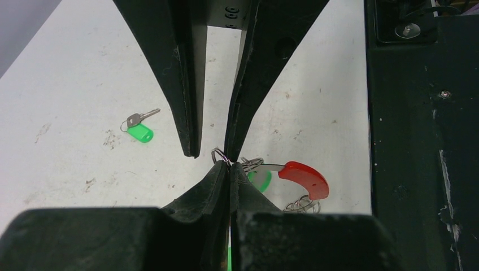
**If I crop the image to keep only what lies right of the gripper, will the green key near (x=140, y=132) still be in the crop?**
no

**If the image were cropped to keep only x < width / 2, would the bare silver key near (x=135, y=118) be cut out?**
no

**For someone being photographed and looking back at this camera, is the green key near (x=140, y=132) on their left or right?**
right

